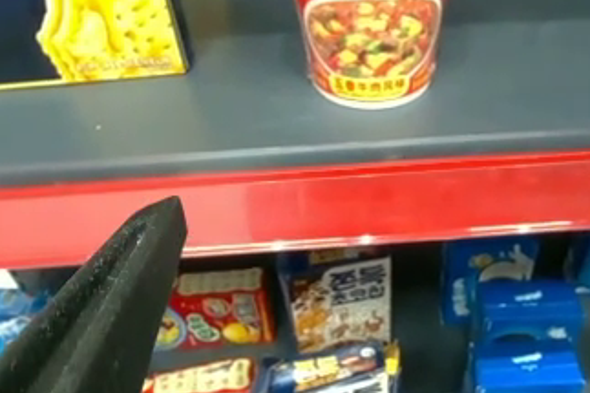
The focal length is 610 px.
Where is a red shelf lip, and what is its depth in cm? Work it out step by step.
Location: (388, 192)
Opposite edges: (366, 162), (371, 241)
Size in the image = sqrt((371 - 366)^2 + (241 - 162)^2) = 79 px
Actual size ≈ 4.0 cm
Depth = focal length * actual size / size in the image = 610 * 4.0 / 79 = 30.9 cm
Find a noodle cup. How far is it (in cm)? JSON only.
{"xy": [368, 8], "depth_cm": 27.3}
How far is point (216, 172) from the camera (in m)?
0.291
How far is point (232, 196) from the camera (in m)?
0.291
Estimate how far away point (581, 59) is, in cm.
35.6
